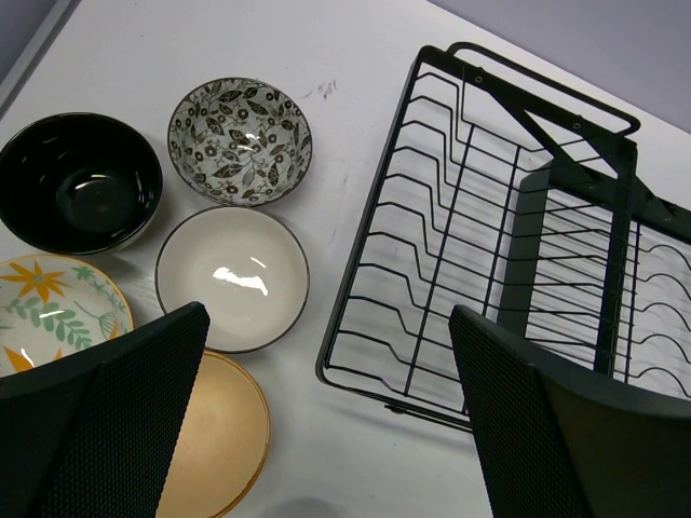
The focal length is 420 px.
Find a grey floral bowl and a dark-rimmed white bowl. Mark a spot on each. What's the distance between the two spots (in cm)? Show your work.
Grey floral bowl: at (240, 140), depth ≈ 40.0 cm
Dark-rimmed white bowl: at (232, 277), depth ≈ 36.5 cm
Difference across the image ≈ 12.9 cm
Depth difference = 40.0 - 36.5 = 3.5 cm
Total distance = sqrt(difference across the image^2 + depth difference^2) = sqrt(12.9^2 + 3.5^2) = 13.4 cm
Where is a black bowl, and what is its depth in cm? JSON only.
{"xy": [76, 181], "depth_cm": 34.9}
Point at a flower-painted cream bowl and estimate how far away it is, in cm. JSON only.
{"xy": [49, 308], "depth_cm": 33.1}
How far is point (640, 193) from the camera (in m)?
0.42
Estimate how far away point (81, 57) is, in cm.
39.5
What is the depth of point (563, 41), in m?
0.50
